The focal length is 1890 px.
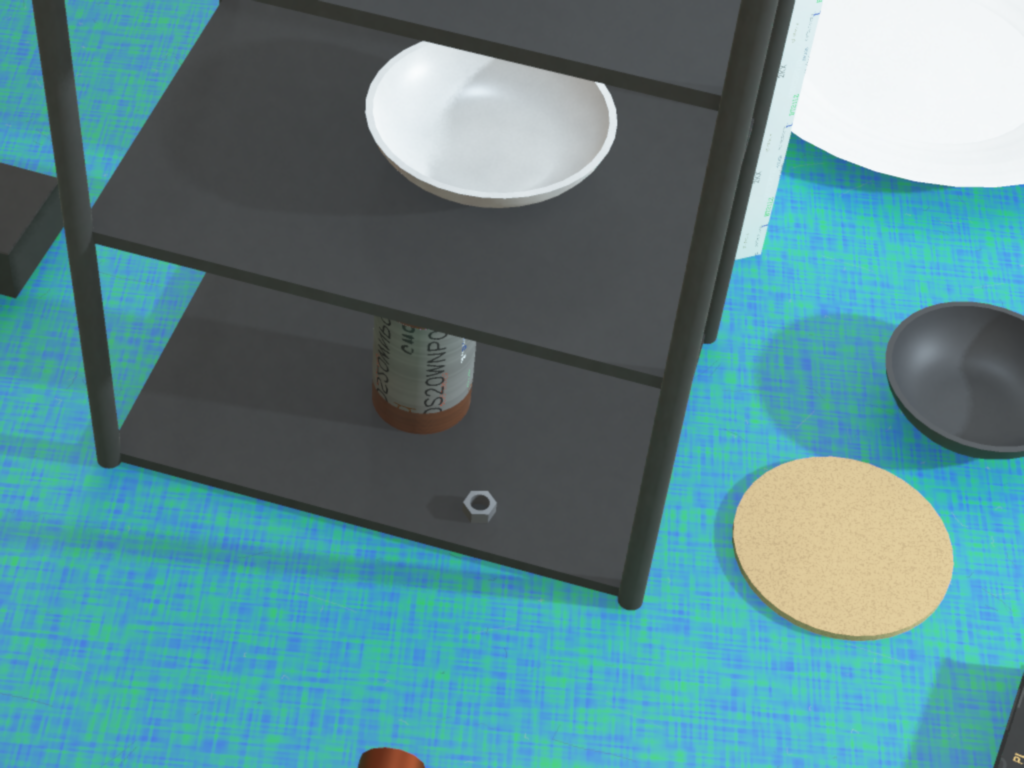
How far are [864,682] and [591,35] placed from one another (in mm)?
325

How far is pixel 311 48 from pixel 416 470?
0.19 m

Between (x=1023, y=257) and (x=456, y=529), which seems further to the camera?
(x=1023, y=257)

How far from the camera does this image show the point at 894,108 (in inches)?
41.25

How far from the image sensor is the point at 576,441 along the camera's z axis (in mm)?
870

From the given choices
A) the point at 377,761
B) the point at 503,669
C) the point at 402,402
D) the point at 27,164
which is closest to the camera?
the point at 377,761

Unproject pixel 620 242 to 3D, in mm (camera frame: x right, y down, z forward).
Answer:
(44, -57, 760)

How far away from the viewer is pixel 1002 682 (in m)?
0.81

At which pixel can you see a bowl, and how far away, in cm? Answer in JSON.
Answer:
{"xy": [487, 126], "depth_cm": 79.4}

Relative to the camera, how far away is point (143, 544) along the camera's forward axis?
821 mm

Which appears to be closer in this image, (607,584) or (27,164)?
(607,584)

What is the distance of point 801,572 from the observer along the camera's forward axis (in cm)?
83.3

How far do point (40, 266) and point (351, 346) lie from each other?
0.532 feet

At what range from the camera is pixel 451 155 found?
0.78 metres

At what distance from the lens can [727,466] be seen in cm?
87.5

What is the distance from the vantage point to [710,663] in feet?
2.64

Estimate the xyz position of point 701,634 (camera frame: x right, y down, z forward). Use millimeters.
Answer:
(82, 108, 813)

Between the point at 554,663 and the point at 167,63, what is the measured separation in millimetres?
428
